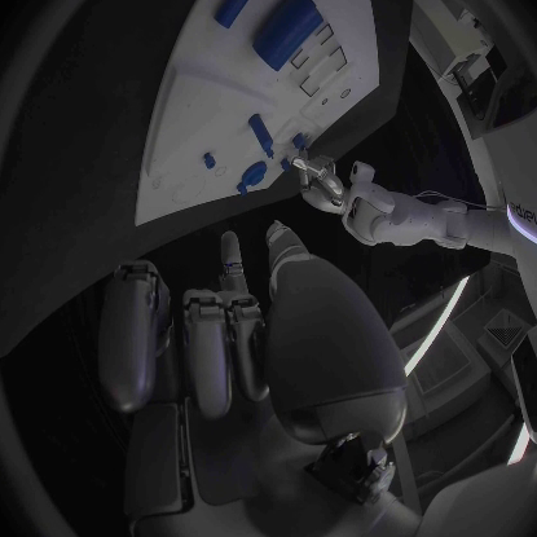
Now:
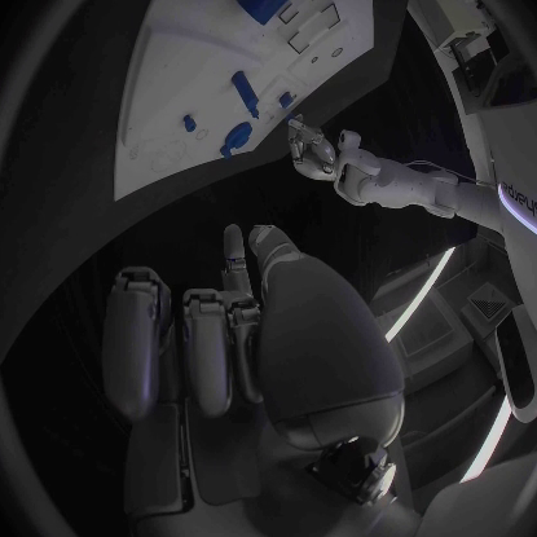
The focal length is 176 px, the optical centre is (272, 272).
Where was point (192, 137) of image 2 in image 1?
[211, 174]
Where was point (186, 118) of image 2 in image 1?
[207, 155]
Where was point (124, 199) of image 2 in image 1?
[145, 225]
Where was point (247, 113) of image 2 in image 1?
[263, 153]
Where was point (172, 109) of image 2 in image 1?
[193, 146]
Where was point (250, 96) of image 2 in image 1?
[265, 137]
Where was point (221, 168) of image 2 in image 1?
[238, 204]
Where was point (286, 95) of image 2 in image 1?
[299, 135]
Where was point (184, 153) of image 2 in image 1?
[203, 187]
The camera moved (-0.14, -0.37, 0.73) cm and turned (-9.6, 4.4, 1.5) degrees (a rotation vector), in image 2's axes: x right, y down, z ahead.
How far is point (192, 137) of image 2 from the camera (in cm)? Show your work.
Match in image 1: (211, 174)
Lens distortion: too large to triangulate
Depth by eye ≈ 20.6 cm
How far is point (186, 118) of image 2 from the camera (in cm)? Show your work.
Match in image 1: (207, 155)
Lens distortion: too large to triangulate
Depth by eye ≈ 14.9 cm
